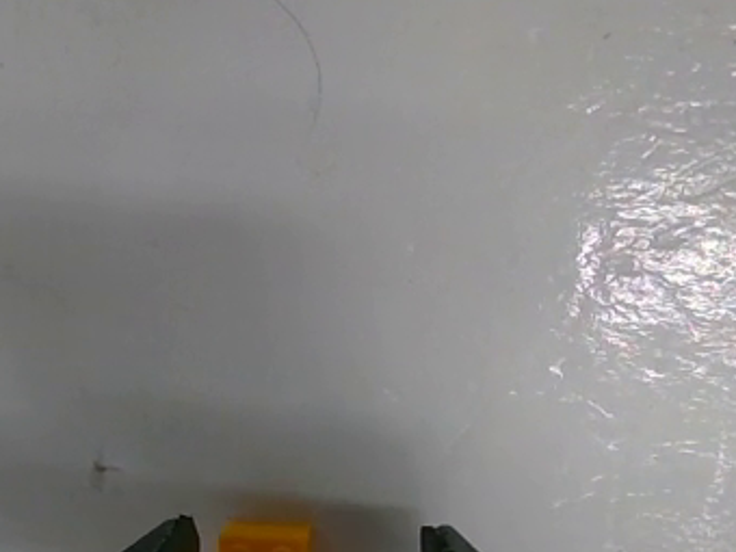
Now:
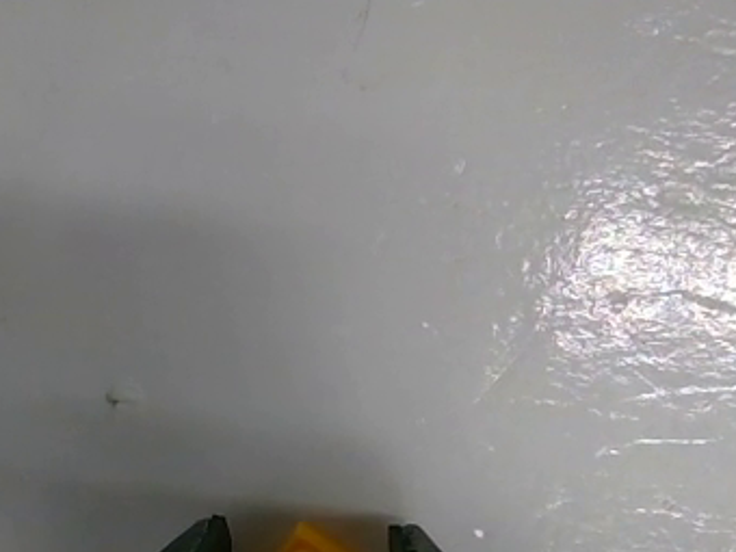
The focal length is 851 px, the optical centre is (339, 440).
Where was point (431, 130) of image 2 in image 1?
[383, 212]
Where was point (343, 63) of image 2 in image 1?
[299, 154]
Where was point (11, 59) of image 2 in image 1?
out of view
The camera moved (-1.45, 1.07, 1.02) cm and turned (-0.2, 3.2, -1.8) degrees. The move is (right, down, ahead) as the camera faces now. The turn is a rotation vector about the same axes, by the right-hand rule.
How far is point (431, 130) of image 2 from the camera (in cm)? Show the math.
In image 1: (383, 212)
Lens distortion: small
Corrected for the turn = (383, 212) rotated by (0.2, -3.2, 1.8) degrees = (343, 210)
Disparity in x = 343 - 431 = -88 px
Pixels from centre = 343 - 339 = 4 px
Depth = (focal length × move right - pixels from centre × move ahead) / disparity = (851 × (-1.45) - 4 × 1.02) / (-88) = (-1233.95 - 4.08) / (-88) = -1238.03 / (-88) = 14.1 cm
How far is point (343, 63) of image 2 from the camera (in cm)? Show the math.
In image 1: (299, 154)
Lens distortion: small
Corrected for the turn = (299, 154) rotated by (0.2, -3.2, 1.8) degrees = (260, 148)
Disparity in y = 148 - 63 = 85 px
Pixels from centre = 148 - 440 = -292 px
Depth = (focal length × move down - pixels from centre × move ahead) / disparity = (851 × 1.07 - (-292) × 1.02) / 85 = (910.57 - (-297.84)) / 85 = 1208.41 / 85 = 14.2 cm
